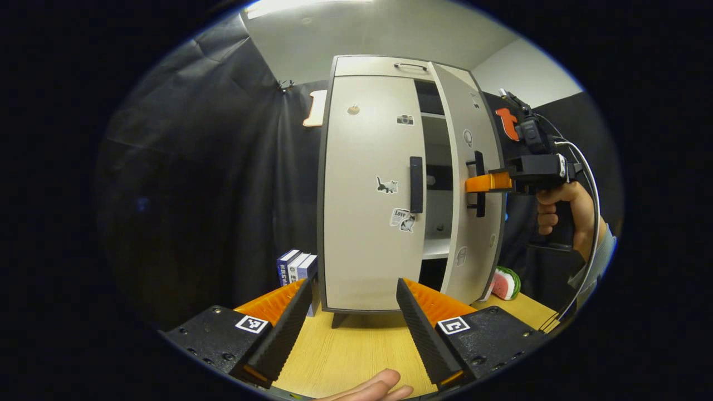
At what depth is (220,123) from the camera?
1.370 feet

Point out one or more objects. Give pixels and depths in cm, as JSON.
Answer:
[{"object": "tall grey double-door shoe cabinet", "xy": [368, 189], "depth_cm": 40.5}]

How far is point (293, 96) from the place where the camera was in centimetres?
86.5

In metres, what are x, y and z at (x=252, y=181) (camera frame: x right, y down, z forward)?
(-0.463, -0.114, 0.696)

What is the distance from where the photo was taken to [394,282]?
406 mm

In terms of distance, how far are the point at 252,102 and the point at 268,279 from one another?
0.957 meters

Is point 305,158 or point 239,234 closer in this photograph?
point 239,234

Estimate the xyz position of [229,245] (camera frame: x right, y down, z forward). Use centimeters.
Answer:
(-48.3, 18.0, 53.9)

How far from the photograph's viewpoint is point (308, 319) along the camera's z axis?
1.588 ft

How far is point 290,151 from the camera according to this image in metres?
0.861

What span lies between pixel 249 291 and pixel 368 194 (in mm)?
710

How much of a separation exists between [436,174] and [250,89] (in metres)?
0.911

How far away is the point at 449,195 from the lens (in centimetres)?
68.1

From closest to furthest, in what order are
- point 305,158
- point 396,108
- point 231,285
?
1. point 396,108
2. point 231,285
3. point 305,158

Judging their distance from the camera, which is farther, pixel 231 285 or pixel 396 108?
pixel 231 285

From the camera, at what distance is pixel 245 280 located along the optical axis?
0.591 m

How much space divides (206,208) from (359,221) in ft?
1.625

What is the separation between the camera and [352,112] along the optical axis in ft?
1.329
